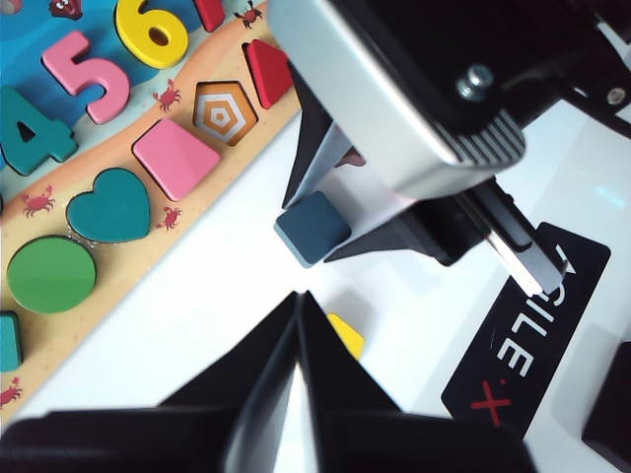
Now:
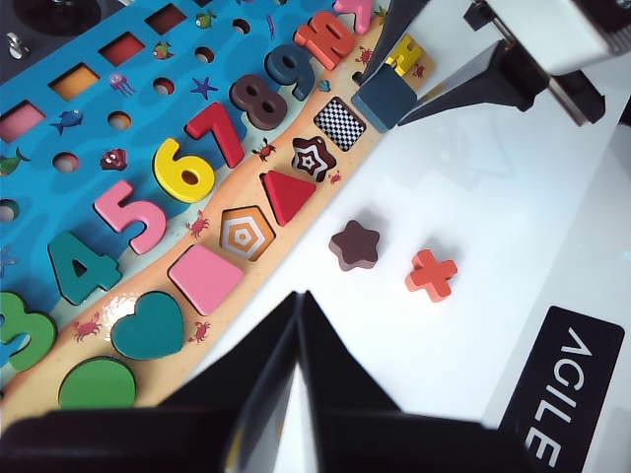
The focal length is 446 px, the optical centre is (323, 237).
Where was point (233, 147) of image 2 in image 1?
[211, 6]
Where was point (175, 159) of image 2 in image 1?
[141, 11]
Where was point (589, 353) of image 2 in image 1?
[572, 270]
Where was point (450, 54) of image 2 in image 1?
out of view
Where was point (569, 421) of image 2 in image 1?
[544, 334]
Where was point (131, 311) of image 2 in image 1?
[89, 188]
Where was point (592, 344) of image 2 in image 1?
[577, 262]
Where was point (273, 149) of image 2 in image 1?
[259, 14]
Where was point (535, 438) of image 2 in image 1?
[510, 348]
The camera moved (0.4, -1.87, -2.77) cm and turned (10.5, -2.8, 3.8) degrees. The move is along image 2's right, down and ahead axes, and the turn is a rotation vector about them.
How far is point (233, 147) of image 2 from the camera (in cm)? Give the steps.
Same point in image 1: (211, 6)
Lens distortion: small
With the camera's turn undone = (211, 6) rotated by (-10.5, 2.8, -3.8) degrees = (230, 110)
Parallax in y = 110 − 147 = -37 px
Pixels from centre = 110 − 237 = -127 px
Depth = (focal length × move down − pixels from centre × move ahead) / parallax = (446 × (-1.87) − (-127) × (-2.77)) / (-37) = (-834.02 − 351.79) / (-37) = -1185.81 / (-37) = 32.0 cm
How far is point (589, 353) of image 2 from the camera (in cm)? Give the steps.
Same point in image 1: (572, 270)
Lens distortion: small
With the camera's turn undone = (572, 270) rotated by (-10.5, 2.8, -3.8) degrees = (614, 338)
Parallax in x = 614 − 589 = 25 px
Pixels from centre = 614 − 323 = 291 px
Depth = (focal length × move right − pixels from centre × move ahead) / parallax = (446 × 0.4 − 291 × (-2.77)) / 25 = (178.4 − (-806.07)) / 25 = 984.47 / 25 = 39.4 cm
